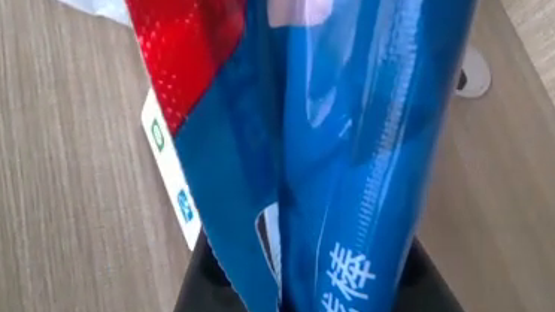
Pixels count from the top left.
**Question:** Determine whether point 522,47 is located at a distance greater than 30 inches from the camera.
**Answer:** no

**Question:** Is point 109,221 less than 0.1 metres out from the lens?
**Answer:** no

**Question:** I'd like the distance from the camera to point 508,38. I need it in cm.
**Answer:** I'd say 44.8 centimetres.

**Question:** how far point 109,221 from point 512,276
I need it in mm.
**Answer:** That's roughly 274 millimetres.

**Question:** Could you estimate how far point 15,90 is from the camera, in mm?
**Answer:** It's roughly 288 millimetres from the lens.

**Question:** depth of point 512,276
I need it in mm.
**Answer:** Estimated at 348 millimetres.

